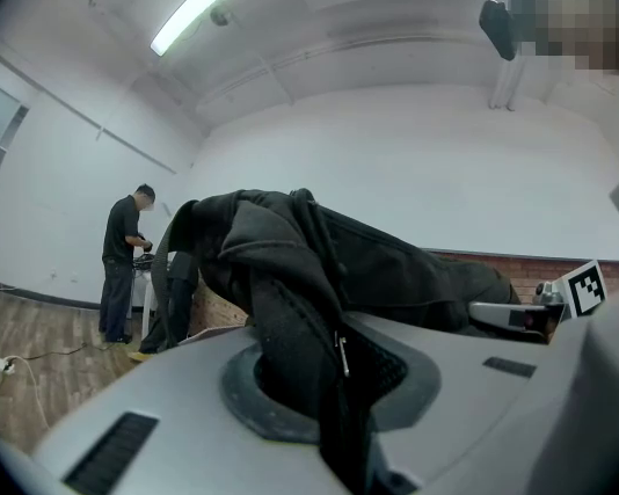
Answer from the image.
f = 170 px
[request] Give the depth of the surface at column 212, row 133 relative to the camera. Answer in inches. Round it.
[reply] Roughly 87 in.
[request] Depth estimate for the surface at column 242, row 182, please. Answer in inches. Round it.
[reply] Roughly 65 in.
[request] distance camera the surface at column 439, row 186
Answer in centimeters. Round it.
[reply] Roughly 92 cm.
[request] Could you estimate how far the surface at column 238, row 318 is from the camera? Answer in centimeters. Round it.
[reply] Roughly 153 cm.
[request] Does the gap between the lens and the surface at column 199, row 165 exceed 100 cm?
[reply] Yes.
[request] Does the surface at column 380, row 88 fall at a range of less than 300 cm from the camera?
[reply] Yes.
